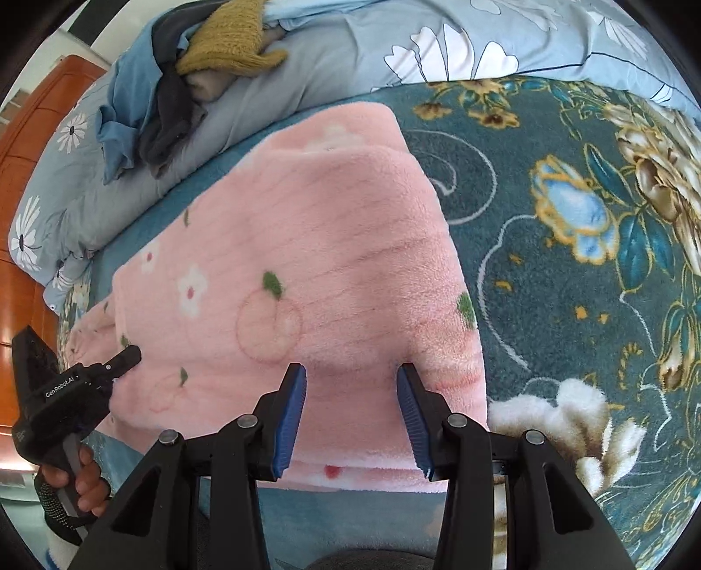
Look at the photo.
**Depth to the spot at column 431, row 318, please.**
0.107 m

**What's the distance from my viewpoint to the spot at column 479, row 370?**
0.105 m

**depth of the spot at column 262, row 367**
0.135 m

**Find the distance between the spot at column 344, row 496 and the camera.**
0.144 m

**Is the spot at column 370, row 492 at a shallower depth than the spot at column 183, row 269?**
yes

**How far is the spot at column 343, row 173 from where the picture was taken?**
0.114 m

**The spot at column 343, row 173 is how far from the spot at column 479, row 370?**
0.107 m

